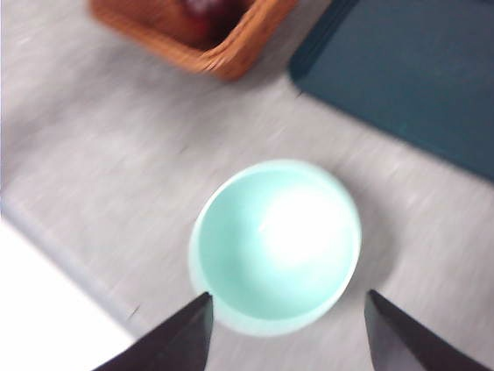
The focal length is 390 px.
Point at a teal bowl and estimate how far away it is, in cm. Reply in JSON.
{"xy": [277, 236], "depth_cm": 33.3}
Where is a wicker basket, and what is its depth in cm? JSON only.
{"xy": [243, 39], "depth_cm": 32.9}
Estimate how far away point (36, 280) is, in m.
0.38
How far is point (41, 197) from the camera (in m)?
0.41
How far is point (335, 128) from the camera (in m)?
0.35
